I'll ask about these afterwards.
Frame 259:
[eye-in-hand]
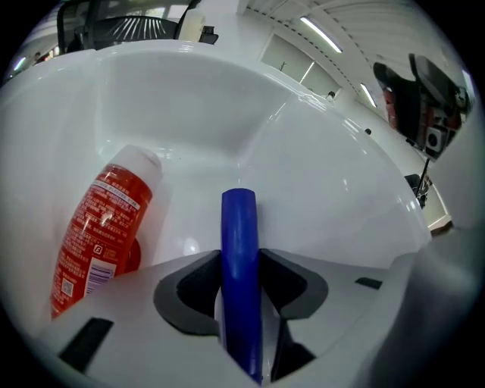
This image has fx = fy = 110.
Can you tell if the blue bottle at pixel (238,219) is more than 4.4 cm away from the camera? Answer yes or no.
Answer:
Yes
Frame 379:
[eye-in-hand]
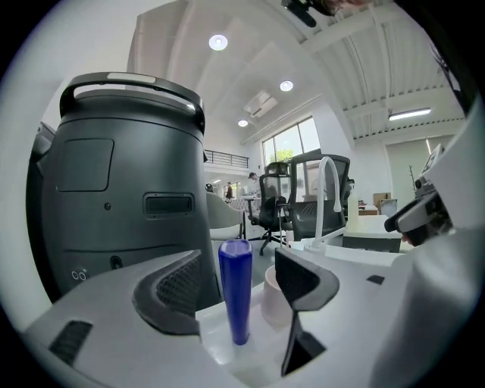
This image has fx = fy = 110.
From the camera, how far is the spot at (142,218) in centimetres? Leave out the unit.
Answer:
20.5
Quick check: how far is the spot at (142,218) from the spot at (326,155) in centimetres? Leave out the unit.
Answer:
96.4
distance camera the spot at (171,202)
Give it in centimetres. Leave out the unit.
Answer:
25.4
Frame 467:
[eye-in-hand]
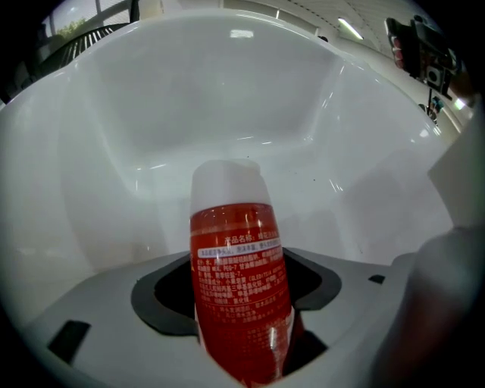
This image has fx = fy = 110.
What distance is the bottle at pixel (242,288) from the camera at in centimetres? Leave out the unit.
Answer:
6.0
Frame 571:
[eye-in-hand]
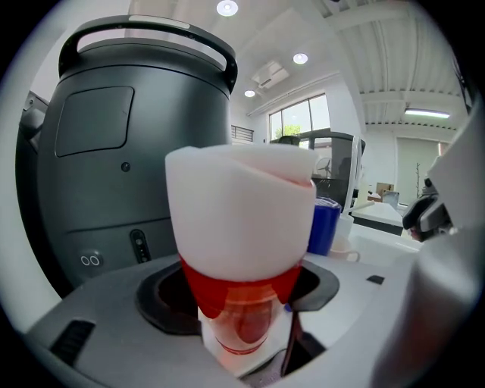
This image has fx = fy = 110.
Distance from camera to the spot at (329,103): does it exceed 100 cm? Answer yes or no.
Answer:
Yes
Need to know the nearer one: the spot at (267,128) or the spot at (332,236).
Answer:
spot at (332,236)
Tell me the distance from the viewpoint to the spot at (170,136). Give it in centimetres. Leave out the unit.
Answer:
17.5
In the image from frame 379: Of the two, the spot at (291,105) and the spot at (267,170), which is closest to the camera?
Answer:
spot at (267,170)
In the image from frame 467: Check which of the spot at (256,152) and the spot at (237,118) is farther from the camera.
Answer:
spot at (256,152)
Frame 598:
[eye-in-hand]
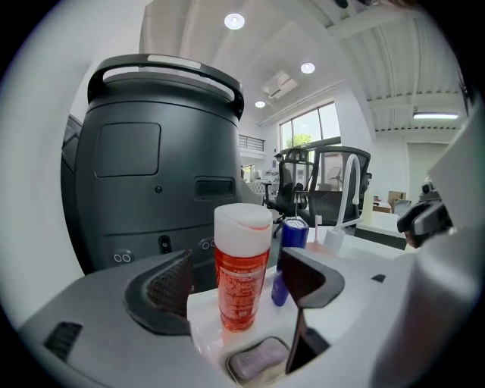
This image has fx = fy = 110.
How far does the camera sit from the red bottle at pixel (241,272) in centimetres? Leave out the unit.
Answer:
9.0
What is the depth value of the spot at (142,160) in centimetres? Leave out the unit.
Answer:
19.6
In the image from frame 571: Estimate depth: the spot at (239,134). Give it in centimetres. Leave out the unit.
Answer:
588.3
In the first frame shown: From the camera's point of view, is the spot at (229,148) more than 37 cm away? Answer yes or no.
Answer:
No
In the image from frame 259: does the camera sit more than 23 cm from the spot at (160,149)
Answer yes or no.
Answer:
No
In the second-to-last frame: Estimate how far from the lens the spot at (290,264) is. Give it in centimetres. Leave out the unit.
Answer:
6.6
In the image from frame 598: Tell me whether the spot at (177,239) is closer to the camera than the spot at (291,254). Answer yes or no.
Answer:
No
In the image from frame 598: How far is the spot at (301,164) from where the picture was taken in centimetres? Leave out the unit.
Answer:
124.9
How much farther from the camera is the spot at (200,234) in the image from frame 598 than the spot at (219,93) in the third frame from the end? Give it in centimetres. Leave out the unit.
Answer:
20.3
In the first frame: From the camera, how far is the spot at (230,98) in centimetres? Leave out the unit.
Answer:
12.3
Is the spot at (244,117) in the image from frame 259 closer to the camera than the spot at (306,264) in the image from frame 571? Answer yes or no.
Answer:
No
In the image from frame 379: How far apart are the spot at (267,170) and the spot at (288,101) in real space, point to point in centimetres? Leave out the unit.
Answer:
508.3
